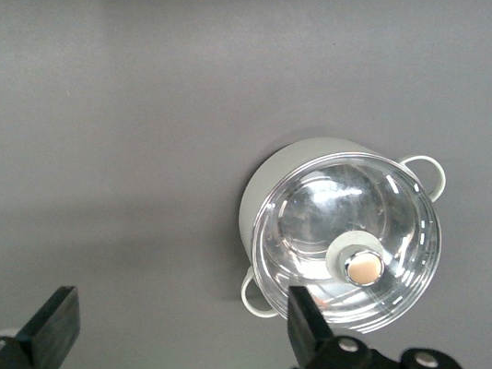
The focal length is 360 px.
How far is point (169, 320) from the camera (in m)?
0.625
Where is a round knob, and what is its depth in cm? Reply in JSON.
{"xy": [364, 267], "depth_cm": 39.4}
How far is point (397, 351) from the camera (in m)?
0.643
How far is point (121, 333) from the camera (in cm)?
63.0
